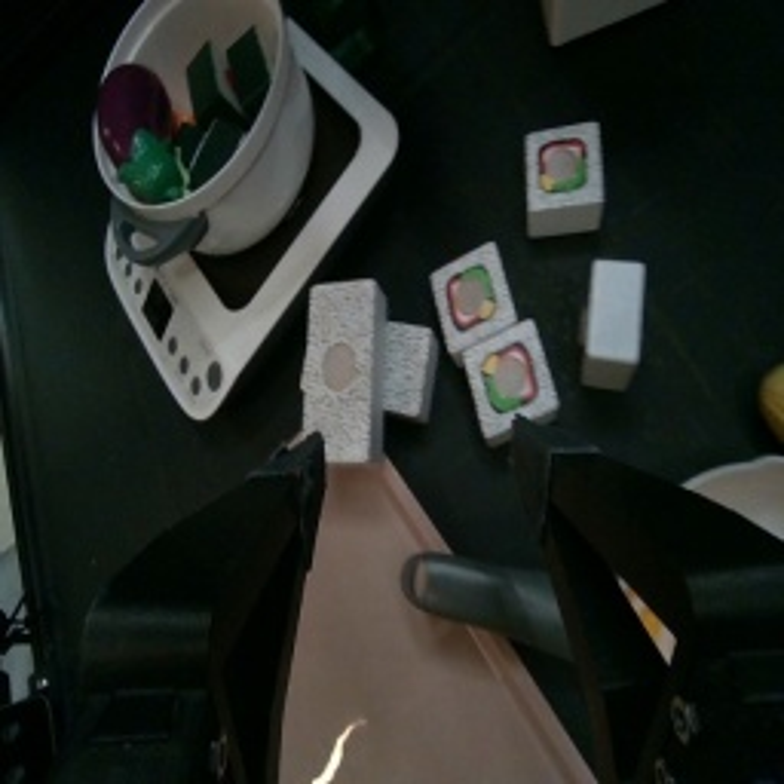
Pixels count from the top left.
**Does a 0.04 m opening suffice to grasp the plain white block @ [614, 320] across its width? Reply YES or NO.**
YES

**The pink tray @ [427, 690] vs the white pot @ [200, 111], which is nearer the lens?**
the pink tray

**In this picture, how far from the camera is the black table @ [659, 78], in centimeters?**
27.2 cm

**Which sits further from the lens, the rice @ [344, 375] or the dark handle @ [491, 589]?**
the rice

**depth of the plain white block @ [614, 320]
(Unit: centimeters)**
22.0 cm

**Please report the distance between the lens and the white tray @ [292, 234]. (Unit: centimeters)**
29.6 cm

